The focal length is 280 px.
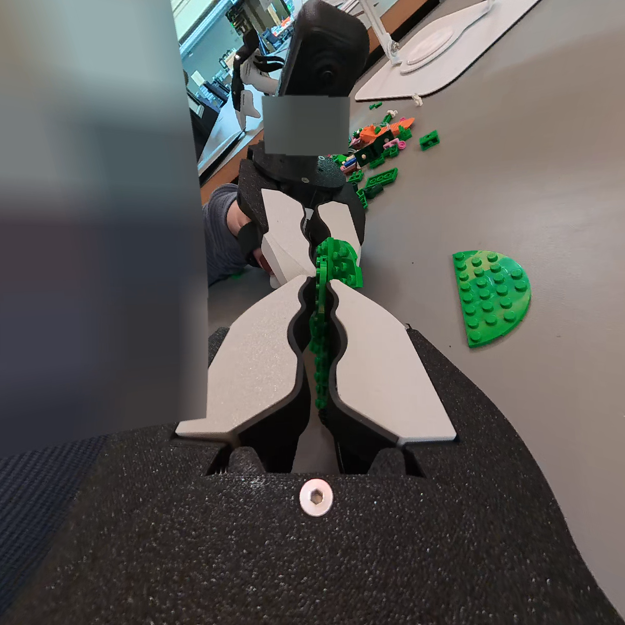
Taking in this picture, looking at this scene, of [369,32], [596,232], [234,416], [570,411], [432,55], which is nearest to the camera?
[234,416]

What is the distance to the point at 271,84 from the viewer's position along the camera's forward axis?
581 millimetres

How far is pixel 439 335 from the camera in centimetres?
15.5

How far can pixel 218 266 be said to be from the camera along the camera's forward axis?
32.0 cm

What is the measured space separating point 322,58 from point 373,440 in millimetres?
203

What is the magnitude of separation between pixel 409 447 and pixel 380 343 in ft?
0.108

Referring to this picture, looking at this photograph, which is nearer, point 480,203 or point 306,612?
point 306,612

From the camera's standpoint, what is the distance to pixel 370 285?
0.678 feet

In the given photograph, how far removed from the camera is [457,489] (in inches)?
2.15

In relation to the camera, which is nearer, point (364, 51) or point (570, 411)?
point (570, 411)

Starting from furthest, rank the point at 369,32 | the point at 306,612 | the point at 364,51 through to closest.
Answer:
the point at 369,32, the point at 364,51, the point at 306,612

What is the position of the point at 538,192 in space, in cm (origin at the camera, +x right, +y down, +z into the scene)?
(13.5, -7.2, 16.3)

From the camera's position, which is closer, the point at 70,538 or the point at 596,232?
the point at 70,538

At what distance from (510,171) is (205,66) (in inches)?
263.04

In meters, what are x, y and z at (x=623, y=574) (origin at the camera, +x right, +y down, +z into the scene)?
(0.090, 0.076, 0.082)

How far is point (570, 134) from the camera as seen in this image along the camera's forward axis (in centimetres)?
17.0

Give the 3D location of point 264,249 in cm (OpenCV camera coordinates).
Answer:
(-2.9, -3.8, 17.0)

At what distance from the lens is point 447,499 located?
5.0 cm

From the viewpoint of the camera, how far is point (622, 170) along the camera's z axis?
5.49 inches

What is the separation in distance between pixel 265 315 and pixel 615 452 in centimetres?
12.8

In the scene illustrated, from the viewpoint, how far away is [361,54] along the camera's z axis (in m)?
0.160

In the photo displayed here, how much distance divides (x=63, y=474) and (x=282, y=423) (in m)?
0.221

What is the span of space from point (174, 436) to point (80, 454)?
20.4 cm
